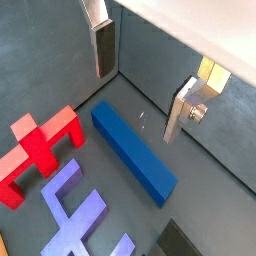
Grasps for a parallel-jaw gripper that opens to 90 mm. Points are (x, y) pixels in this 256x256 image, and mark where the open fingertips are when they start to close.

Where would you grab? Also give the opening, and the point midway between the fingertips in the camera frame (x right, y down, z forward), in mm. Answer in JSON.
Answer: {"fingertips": [[113, 168], [139, 132]], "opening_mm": 85, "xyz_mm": [5, 32, 324]}

